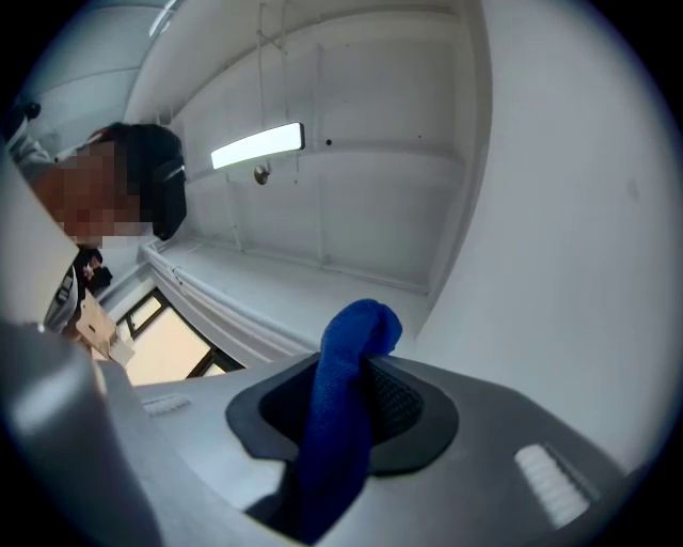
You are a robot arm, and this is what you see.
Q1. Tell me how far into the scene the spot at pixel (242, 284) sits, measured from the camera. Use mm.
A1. The distance between the lens and the spot at pixel (242, 284) is 1803 millimetres.

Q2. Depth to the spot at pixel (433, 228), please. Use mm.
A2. The spot at pixel (433, 228) appears at a camera distance of 1440 millimetres.

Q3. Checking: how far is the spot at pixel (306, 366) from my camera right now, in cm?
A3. The distance between the lens and the spot at pixel (306, 366) is 8.0 centimetres.

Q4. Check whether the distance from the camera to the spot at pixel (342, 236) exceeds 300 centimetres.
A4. No.

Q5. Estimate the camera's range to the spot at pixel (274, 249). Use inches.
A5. The camera is separated from the spot at pixel (274, 249) by 92.9 inches.

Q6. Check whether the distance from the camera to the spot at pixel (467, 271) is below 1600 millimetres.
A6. Yes.

